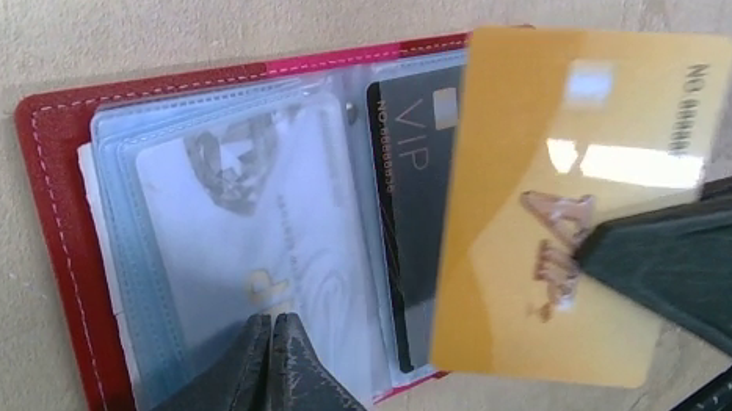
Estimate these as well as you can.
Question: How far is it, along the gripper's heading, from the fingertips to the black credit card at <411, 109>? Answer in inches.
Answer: 2.1 inches

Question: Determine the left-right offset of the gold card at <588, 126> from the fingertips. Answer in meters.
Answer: 0.069 meters right

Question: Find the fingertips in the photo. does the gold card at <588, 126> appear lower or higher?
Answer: higher

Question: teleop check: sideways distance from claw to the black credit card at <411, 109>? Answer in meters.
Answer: 0.037 meters right

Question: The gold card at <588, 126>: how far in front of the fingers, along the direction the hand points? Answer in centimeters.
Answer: 2.2 centimeters

